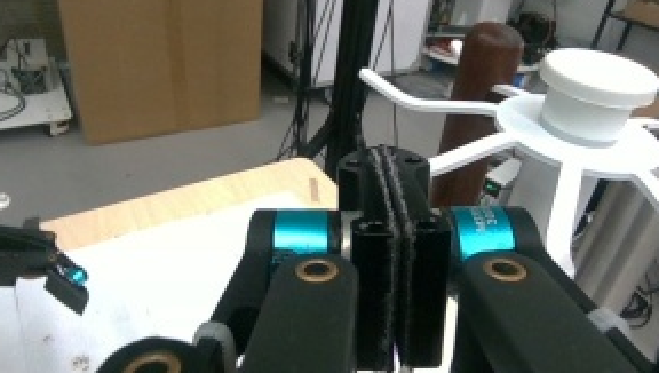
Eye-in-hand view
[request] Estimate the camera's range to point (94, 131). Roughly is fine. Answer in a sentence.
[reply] Point (94, 131) lies at roughly 2.0 metres from the camera.
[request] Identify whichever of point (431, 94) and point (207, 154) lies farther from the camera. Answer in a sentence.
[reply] From the camera's viewpoint, the farther of point (431, 94) and point (207, 154) is point (431, 94).
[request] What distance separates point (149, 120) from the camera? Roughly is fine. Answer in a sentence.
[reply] Along the camera's viewing axis, point (149, 120) is 2.0 metres out.
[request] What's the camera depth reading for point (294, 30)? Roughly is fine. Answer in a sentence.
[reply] Looking through the camera, point (294, 30) is about 2.4 metres away.
